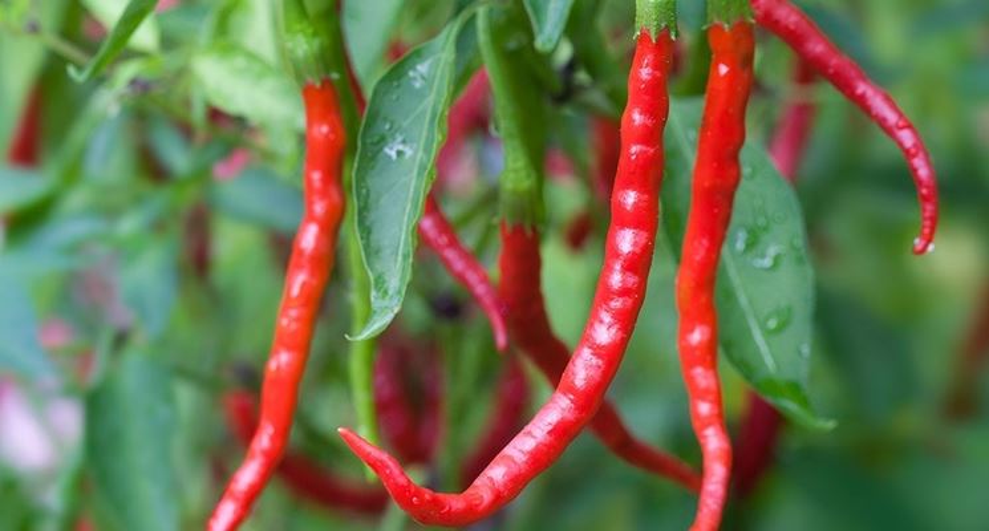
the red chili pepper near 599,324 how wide 10 mm
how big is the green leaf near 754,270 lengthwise 91 mm
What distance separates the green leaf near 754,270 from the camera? 608 mm
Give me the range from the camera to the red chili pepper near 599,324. 552 mm
